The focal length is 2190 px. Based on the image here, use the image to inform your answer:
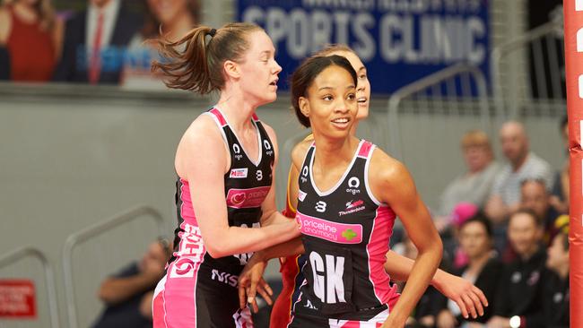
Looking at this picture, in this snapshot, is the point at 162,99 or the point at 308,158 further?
the point at 162,99

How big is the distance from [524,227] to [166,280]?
24.4 feet

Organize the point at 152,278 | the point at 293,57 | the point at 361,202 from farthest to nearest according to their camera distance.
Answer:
1. the point at 293,57
2. the point at 152,278
3. the point at 361,202

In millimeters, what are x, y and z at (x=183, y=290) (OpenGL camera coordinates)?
(-451, -530, -9156)

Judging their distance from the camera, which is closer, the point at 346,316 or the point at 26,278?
the point at 346,316

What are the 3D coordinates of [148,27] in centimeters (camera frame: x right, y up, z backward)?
(-143, 137, -2189)

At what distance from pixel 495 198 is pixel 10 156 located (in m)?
4.99

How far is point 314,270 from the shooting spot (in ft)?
29.1

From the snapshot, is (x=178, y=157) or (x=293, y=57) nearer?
(x=178, y=157)

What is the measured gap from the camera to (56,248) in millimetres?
21500

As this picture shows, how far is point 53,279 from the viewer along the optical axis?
20.3 m

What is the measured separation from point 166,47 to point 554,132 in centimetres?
1362

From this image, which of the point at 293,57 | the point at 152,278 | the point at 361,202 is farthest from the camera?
the point at 293,57

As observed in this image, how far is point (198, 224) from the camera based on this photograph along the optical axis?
29.7 ft

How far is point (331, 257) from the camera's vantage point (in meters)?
8.77

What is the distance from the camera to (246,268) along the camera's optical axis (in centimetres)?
932

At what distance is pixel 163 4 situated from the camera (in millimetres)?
21875

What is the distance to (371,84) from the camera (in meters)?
23.1

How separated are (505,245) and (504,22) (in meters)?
5.85

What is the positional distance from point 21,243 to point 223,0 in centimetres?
333

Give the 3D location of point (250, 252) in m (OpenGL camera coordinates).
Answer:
(-0.17, -0.37, -9.19)

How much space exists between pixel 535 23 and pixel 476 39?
31.7 inches

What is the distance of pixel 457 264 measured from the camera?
17844 mm
